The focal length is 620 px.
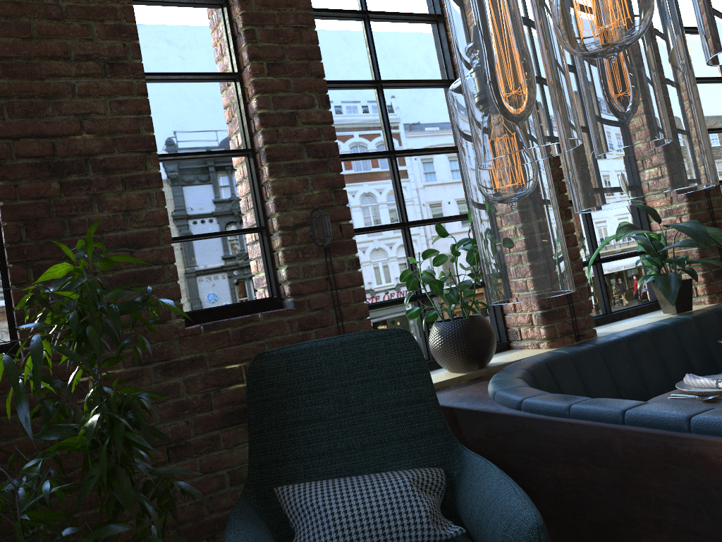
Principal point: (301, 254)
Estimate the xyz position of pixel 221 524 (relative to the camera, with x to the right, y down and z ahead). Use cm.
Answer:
(-27, 90, 207)

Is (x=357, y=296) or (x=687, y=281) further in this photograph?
(x=687, y=281)

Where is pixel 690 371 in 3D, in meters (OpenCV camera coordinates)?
(1.78, 0.53, 2.85)

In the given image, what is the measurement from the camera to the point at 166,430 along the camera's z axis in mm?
2041

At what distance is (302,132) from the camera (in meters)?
2.41

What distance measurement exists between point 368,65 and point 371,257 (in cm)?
92

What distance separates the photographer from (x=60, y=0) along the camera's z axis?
82.1 inches

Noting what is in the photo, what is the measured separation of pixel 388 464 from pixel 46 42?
69.5 inches

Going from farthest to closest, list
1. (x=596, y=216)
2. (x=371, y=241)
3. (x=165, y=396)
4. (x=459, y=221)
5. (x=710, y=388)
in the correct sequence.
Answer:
1. (x=596, y=216)
2. (x=459, y=221)
3. (x=371, y=241)
4. (x=710, y=388)
5. (x=165, y=396)

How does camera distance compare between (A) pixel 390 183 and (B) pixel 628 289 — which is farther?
(B) pixel 628 289

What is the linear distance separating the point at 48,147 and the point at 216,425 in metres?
1.07

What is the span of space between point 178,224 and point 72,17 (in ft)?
2.58

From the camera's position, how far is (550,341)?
9.26 feet

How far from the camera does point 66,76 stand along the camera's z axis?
81.1 inches

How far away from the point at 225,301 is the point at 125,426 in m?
0.88

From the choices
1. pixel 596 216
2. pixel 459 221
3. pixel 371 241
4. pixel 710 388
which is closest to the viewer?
pixel 710 388

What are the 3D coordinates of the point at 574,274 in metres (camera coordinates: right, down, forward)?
(1.30, 0.09, 2.95)

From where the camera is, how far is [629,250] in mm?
3555

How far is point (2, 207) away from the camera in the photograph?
75.8 inches

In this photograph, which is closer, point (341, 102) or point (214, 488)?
point (214, 488)

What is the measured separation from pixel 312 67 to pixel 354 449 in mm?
1459

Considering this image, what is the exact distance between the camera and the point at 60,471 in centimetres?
172

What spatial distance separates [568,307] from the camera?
289cm
